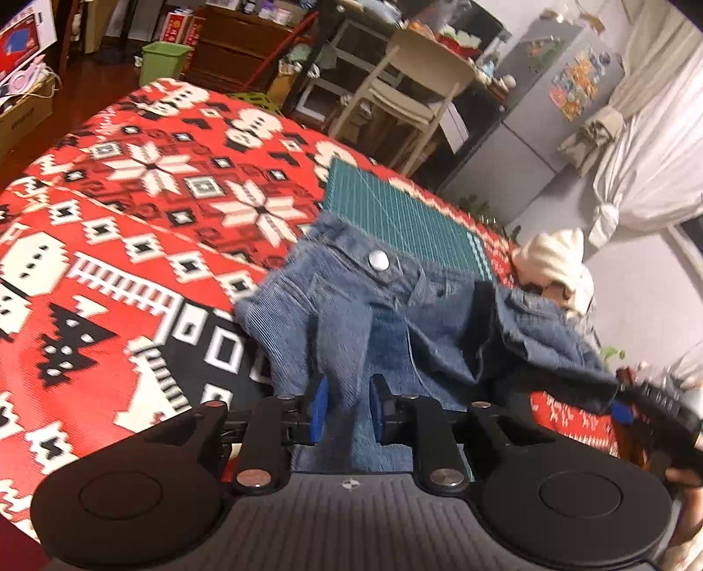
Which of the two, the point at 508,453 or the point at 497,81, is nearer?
the point at 508,453

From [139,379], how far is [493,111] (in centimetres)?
180.7

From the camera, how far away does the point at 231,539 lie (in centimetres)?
4.3

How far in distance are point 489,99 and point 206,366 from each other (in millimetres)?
1746

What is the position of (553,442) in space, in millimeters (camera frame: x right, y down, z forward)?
(52, 35, 68)

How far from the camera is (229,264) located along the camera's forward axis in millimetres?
258

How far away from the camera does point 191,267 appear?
23.6cm

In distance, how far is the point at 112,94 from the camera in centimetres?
102.4

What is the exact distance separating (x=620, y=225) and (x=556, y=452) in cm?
172.2

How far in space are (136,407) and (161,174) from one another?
0.231m

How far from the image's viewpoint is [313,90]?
161.5 centimetres

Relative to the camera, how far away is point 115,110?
0.279m

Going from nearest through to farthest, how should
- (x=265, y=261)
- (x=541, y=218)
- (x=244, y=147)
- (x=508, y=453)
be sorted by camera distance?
(x=508, y=453) → (x=265, y=261) → (x=244, y=147) → (x=541, y=218)

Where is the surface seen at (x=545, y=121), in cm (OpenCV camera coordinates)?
(101.1, -96.9, 127.8)

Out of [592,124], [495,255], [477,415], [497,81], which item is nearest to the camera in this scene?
[477,415]

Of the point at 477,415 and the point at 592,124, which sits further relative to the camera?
the point at 592,124

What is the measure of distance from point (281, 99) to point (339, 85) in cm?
37.6

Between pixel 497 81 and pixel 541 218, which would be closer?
pixel 497 81

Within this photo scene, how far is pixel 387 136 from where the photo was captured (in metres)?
1.561

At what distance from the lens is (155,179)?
0.261m

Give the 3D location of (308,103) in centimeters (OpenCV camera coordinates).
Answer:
(-26.0, -121.7, 167.4)

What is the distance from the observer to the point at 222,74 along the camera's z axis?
4.273 ft

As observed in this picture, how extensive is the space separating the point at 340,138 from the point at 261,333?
168.0 centimetres
